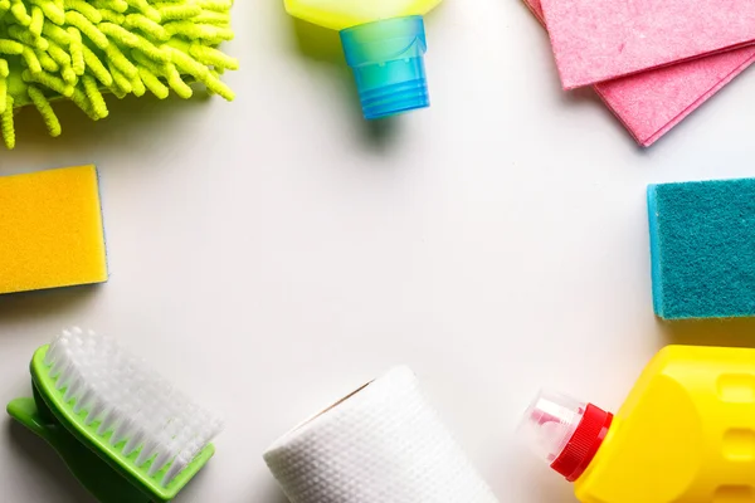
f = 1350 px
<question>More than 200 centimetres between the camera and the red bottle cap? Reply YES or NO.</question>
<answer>NO</answer>
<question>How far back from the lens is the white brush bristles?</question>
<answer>67.6 centimetres</answer>
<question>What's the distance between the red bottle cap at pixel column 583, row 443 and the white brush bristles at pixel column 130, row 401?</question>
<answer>22.8 centimetres</answer>
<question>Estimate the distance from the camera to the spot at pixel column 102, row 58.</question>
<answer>67.7 centimetres</answer>
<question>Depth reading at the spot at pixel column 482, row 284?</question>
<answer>71.4 centimetres</answer>
